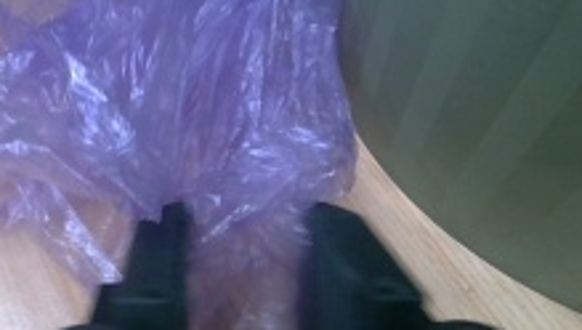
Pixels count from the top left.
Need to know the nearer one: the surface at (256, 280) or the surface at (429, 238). The surface at (256, 280) is closer to the camera.
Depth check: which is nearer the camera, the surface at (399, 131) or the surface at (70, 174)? That's the surface at (70, 174).
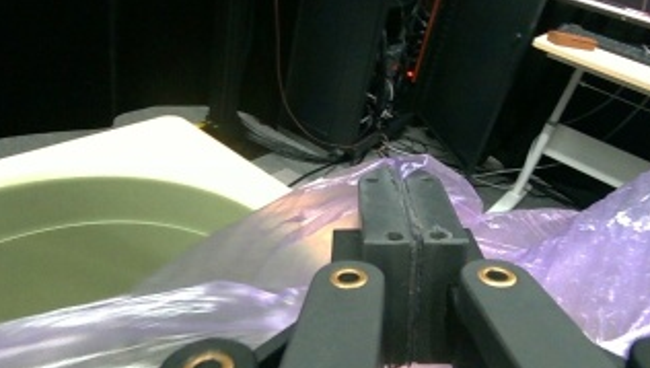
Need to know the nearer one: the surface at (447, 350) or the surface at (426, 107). The surface at (447, 350) is closer to the camera.
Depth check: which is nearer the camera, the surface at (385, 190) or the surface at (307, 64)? That's the surface at (385, 190).
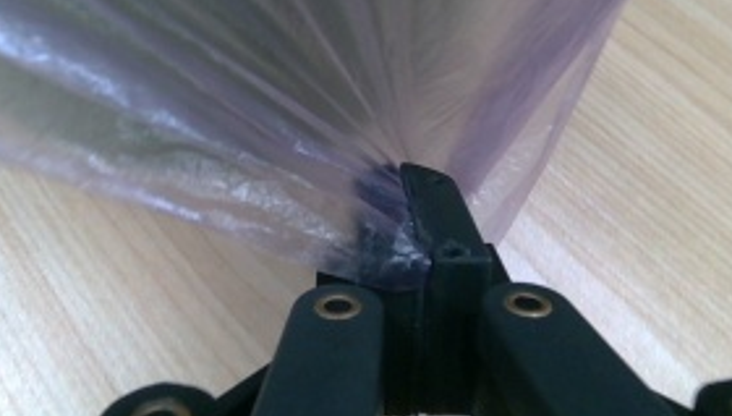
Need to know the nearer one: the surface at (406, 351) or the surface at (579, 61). The surface at (406, 351) is closer to the camera.
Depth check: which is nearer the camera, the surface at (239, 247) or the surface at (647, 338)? That's the surface at (239, 247).
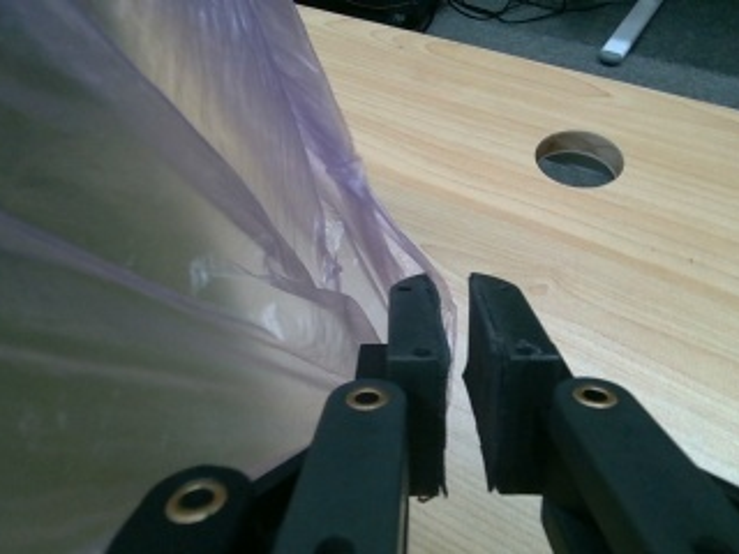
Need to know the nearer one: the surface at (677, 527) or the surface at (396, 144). The surface at (677, 527) is closer to the camera.
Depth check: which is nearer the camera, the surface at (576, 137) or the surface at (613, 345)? That's the surface at (613, 345).
